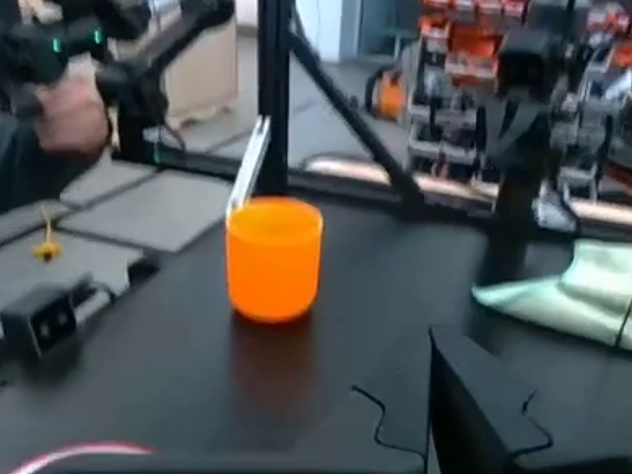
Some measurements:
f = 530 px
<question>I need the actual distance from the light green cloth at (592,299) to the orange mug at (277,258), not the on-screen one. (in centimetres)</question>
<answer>approx 34 centimetres</answer>
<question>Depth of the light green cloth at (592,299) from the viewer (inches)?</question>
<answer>The camera is 21 inches from the light green cloth at (592,299).</answer>
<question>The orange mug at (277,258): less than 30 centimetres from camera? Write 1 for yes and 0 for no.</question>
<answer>0</answer>
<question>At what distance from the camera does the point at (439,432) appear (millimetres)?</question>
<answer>Roughly 84 millimetres.</answer>
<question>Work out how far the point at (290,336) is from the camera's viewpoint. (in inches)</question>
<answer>Depth: 19 inches.</answer>
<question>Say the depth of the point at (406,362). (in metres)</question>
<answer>It's 0.08 metres away.</answer>
